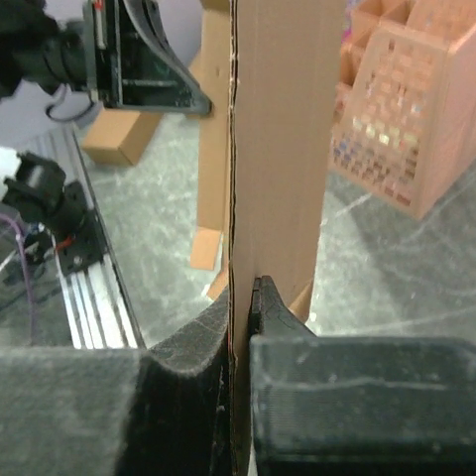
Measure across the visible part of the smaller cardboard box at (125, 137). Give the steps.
True size ~ 11.8 cm
Endpoints: (86, 134), (150, 140)
Size in the image = sqrt((150 - 86)**2 + (140 - 134)**2) = 64 px
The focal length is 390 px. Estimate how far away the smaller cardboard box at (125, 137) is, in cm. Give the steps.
Distance from the camera = focal length * true size / size in the image = 390 * 11.8 / 64 = 71.9 cm
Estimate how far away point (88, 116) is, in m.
0.86
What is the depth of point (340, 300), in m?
0.52
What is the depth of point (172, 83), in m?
0.33
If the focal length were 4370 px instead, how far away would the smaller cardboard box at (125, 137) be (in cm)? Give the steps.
Distance from the camera = focal length * true size / size in the image = 4370 * 11.8 / 64 = 805.7 cm
